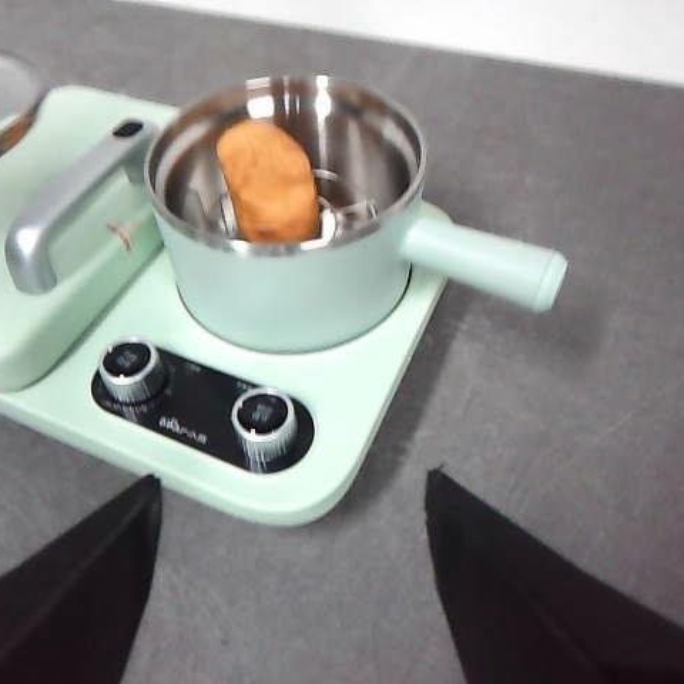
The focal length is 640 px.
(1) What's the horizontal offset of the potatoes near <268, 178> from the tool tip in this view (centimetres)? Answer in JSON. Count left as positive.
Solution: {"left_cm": 1.2}
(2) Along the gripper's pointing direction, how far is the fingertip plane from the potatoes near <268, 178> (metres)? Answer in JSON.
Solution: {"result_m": 0.257}
